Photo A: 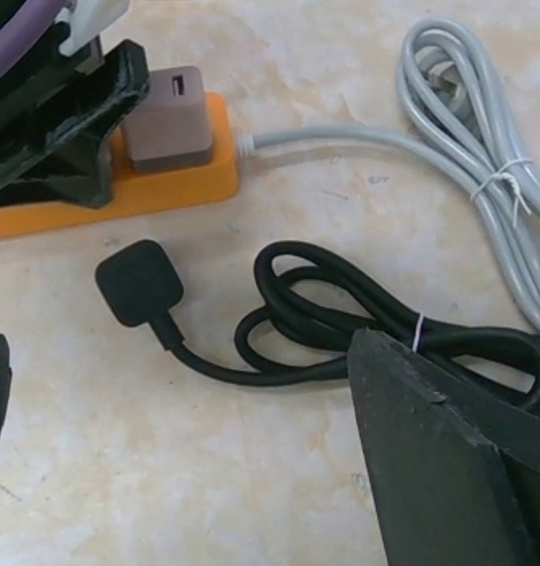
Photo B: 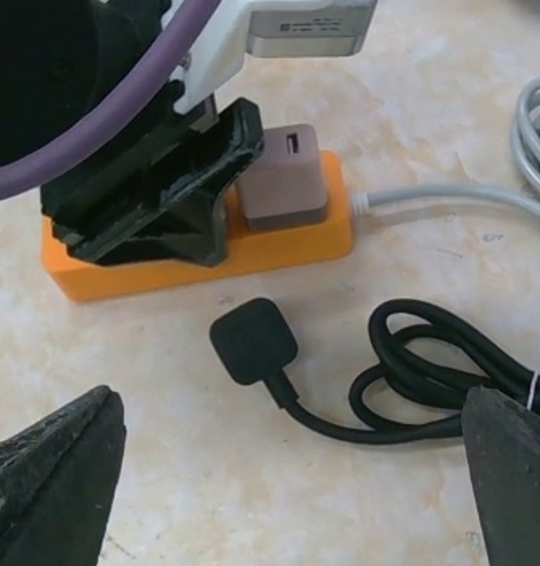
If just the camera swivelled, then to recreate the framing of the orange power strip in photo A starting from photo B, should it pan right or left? Right
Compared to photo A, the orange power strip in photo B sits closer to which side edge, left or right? Right
